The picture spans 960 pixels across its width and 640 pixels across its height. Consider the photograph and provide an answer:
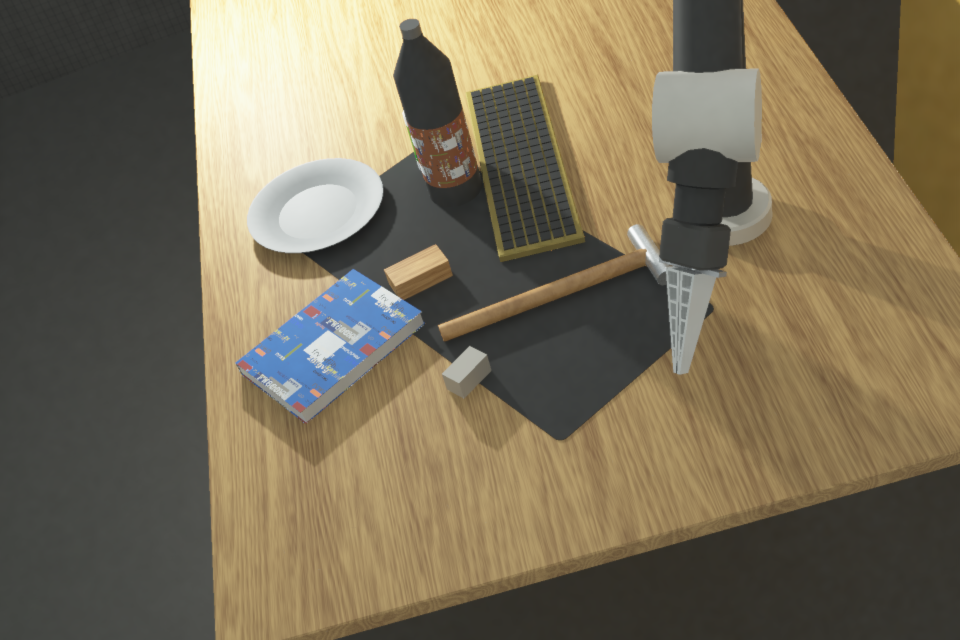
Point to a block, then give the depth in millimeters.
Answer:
(466, 372), 1670 millimeters

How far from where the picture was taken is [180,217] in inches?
139.46

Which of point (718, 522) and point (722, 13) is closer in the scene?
point (722, 13)

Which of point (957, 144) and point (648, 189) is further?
point (957, 144)

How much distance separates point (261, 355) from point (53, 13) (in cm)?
274.3

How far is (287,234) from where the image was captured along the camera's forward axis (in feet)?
6.55

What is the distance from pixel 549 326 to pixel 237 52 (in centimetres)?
103.5

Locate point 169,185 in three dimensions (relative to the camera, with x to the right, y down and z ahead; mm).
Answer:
(-916, -397, 3661)

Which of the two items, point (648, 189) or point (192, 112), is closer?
point (648, 189)

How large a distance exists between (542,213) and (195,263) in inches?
68.30

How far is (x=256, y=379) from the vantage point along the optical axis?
1763mm

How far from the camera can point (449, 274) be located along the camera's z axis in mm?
1851

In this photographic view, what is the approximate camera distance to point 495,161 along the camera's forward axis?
200.1 centimetres

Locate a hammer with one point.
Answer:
[564, 286]

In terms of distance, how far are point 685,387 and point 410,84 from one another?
1.956 ft

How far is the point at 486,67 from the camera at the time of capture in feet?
7.27

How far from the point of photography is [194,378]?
10.093 ft

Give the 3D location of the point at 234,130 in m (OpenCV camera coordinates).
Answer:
(-0.443, -0.342, 2.239)

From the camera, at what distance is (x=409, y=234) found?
6.367 ft
